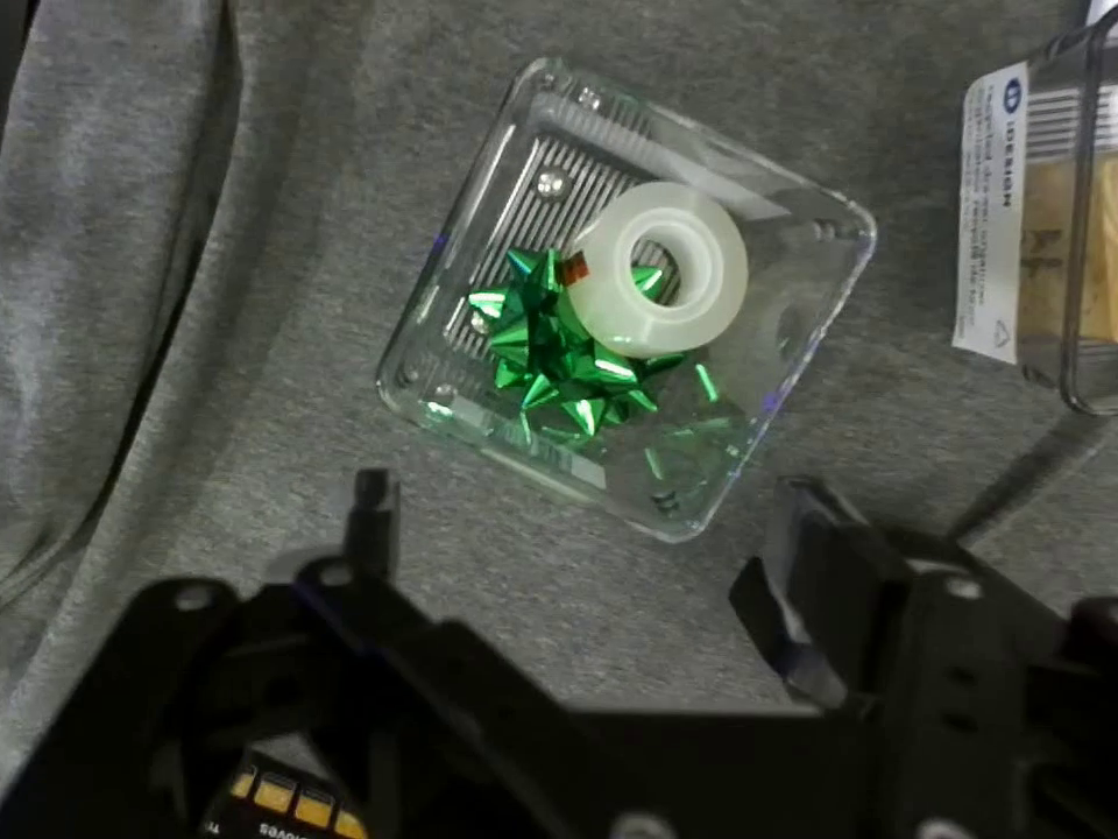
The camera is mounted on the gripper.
need width of the white tape roll
(in centimetres) Number only. Answer: 5.7
Could you tell me how far apart the gray cloth at [243, 141] and the green ribbon at [570, 374] really are (centimetres)? Number only. Answer: 13.0
Guess how far the white tape roll is from the lens. (in centimetres) Number only. Answer: 27.2
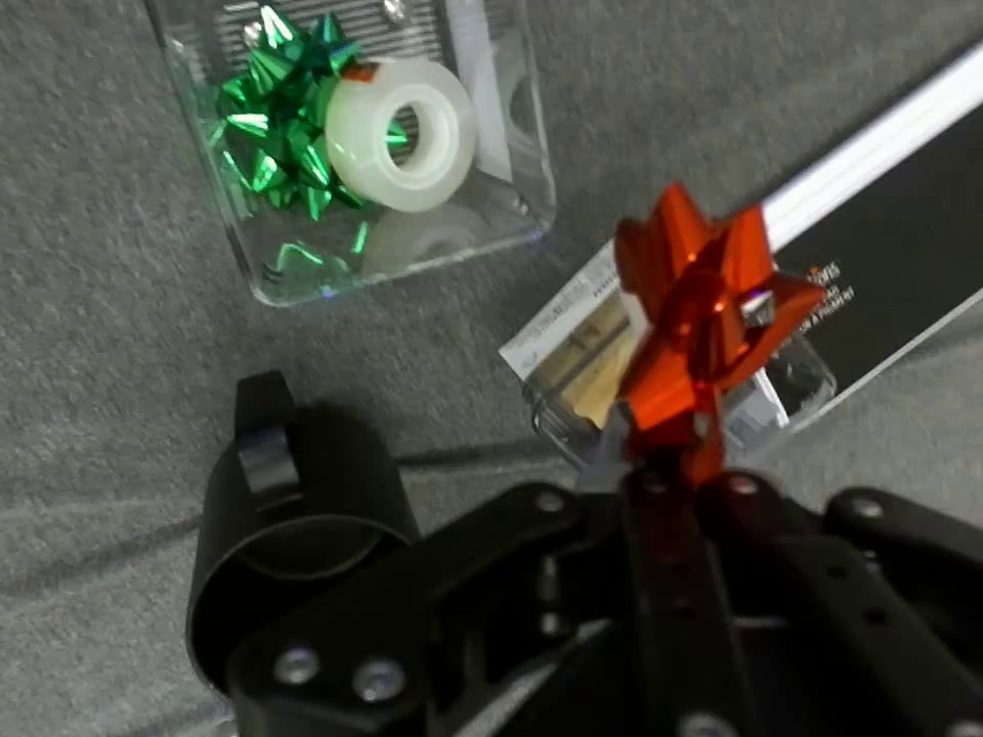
need width of the tape roll at [408, 83]
(in centimetres) Number only. Answer: 5.5
Could you tell me how far apart the green ribbon at [271, 103] and the tape roll at [408, 83] really are (centimetres)? Number only. Answer: 4.9
Guess how far the green ribbon is from the lens. (in centimetres) Number only. Answer: 26.5
